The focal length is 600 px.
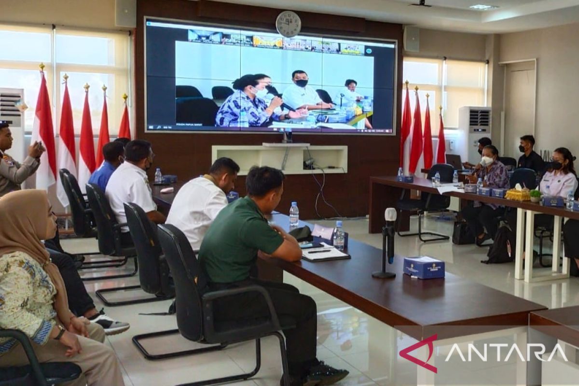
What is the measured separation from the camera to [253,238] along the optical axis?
8.86 feet

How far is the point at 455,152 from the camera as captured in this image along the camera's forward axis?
9.91 metres

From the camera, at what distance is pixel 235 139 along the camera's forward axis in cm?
790

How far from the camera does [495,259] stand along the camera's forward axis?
587cm

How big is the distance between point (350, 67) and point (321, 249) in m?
5.66

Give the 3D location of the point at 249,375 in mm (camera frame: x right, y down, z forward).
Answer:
(-210, 965, 3150)

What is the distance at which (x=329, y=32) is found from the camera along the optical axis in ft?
27.1

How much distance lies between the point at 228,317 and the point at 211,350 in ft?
2.98

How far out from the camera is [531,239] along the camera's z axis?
5.09m

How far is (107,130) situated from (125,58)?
39.3 inches

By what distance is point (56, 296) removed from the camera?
2377mm

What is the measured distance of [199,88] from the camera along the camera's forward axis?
7.59m

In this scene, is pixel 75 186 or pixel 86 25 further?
pixel 86 25

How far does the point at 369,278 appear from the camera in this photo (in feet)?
8.77

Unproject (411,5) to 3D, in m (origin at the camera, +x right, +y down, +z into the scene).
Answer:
(1.66, -2.56, 8.12)

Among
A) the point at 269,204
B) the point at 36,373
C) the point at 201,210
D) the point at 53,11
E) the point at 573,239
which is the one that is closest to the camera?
the point at 36,373

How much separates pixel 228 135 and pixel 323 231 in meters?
4.51

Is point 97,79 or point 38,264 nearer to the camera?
point 38,264

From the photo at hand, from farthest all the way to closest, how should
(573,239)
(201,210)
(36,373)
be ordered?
(573,239)
(201,210)
(36,373)

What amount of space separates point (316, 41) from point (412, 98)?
6.74 ft

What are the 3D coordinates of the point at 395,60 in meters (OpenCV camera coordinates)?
(1.56, -1.95, 8.74)

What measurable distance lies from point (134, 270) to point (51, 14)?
361 centimetres

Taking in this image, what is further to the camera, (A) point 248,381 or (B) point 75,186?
(B) point 75,186
